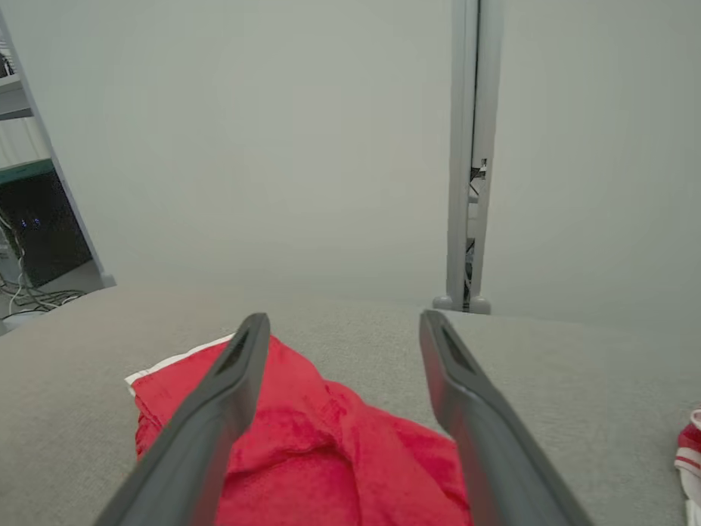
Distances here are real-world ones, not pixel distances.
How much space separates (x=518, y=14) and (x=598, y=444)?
1.883 feet

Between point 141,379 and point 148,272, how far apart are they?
0.807 m

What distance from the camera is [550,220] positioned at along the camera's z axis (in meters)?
0.644

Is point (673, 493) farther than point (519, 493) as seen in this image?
Yes

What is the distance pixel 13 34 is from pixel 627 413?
1.302 m

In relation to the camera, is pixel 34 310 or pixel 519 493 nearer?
pixel 519 493

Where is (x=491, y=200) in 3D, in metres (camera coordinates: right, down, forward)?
(0.245, -0.109, 0.667)

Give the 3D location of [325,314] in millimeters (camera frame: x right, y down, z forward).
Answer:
(-33, 66, 476)

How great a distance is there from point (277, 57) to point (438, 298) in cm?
54.0

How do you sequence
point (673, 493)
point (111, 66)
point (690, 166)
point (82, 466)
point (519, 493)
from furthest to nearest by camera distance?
point (111, 66) > point (690, 166) > point (82, 466) > point (673, 493) > point (519, 493)

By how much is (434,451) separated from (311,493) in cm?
8.5

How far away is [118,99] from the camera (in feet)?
2.677

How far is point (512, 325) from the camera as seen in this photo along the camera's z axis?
0.425 metres

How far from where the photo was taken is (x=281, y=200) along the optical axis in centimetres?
78.8

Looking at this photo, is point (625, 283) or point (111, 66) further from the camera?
point (111, 66)

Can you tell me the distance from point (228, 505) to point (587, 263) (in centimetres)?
66.5

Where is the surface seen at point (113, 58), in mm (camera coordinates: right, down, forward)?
(-494, -426, 780)

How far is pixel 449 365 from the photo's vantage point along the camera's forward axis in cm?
8.7

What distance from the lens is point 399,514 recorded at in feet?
0.645

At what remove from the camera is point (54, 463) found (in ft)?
0.933

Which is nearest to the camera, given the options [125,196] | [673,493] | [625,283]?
[673,493]

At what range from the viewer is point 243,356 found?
0.086 metres

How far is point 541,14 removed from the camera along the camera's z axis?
54.7 cm
